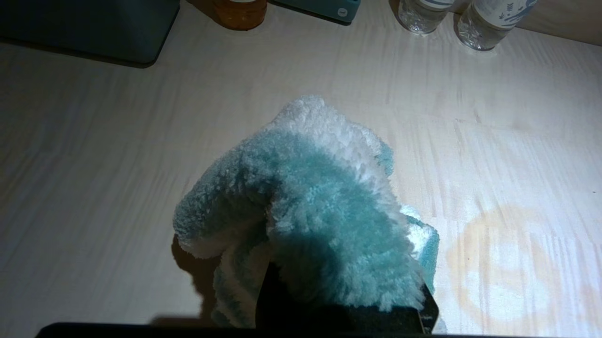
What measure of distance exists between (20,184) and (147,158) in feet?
0.335

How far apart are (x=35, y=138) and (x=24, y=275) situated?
12.3 centimetres

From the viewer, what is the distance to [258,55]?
361 millimetres

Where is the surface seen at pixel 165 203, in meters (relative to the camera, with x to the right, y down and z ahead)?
(-0.121, 0.027, 0.269)

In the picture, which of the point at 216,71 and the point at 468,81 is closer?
the point at 216,71

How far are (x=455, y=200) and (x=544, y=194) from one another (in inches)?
4.76

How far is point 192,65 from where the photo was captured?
33.8 centimetres

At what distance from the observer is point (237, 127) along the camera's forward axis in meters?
0.313

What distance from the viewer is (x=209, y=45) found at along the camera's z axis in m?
0.355

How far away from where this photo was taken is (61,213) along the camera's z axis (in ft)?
0.830

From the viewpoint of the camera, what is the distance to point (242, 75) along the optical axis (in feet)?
1.127

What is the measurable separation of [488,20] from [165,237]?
1.506 ft

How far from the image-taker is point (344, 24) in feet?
1.333

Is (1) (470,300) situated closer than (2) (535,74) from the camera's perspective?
Yes

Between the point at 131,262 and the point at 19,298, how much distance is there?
78mm

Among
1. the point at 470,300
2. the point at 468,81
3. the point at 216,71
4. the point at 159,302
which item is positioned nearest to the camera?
the point at 159,302

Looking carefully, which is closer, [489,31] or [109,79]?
[109,79]

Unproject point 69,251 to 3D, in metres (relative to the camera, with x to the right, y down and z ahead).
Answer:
(-0.186, 0.063, 0.242)

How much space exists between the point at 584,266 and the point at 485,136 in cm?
17.0

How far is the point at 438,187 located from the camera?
12.81 inches

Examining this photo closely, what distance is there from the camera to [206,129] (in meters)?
0.307

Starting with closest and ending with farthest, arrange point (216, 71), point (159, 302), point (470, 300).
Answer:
point (159, 302) → point (470, 300) → point (216, 71)

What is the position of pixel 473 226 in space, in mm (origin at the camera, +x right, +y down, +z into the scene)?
(178, 55, 314)
